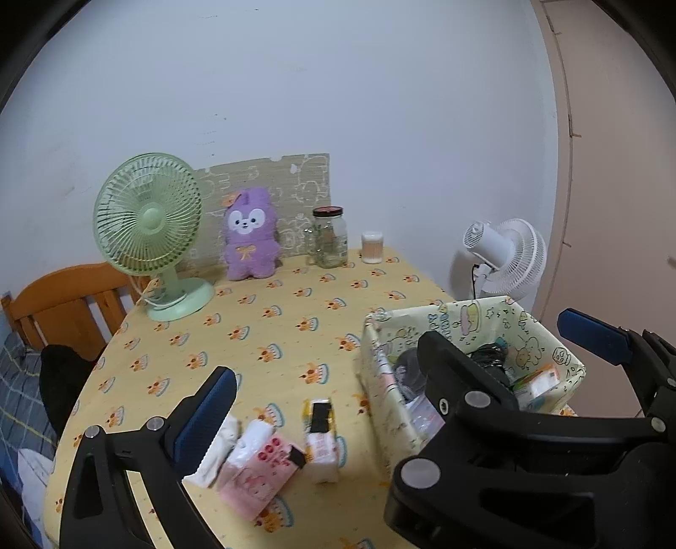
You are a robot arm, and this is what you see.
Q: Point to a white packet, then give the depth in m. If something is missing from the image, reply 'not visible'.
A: <219, 447>, 0.206 metres
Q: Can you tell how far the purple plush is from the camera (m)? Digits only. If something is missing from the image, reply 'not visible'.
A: 0.567
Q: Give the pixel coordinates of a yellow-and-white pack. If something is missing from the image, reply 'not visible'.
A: <322, 439>
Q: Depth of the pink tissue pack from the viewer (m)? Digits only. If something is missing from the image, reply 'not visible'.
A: 0.194
